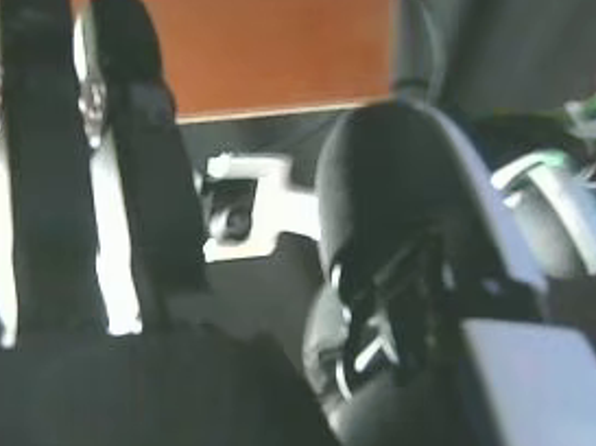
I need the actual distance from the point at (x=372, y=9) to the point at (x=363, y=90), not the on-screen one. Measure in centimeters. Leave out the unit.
3.0
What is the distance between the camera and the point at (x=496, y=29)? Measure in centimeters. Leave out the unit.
78.2
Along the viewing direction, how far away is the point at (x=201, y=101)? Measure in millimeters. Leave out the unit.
263
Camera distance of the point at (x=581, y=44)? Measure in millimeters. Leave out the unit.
805
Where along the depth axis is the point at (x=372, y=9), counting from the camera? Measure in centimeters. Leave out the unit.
25.9
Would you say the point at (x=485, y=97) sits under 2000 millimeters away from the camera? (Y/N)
Y.
